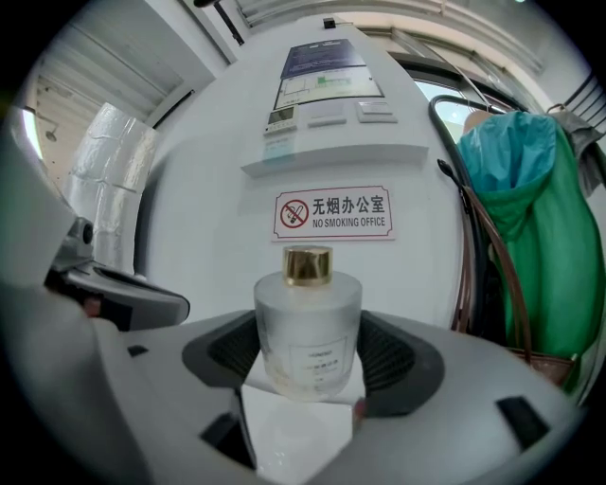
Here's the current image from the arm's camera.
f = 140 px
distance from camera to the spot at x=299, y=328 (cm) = 5.5
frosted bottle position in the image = x=308, y=321
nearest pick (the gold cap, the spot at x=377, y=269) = gold cap
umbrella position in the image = not found
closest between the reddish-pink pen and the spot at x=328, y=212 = not in this picture
